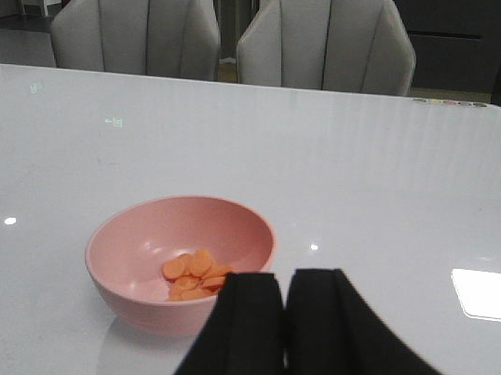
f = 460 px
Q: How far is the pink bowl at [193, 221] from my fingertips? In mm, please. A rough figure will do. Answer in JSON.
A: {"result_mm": 288}
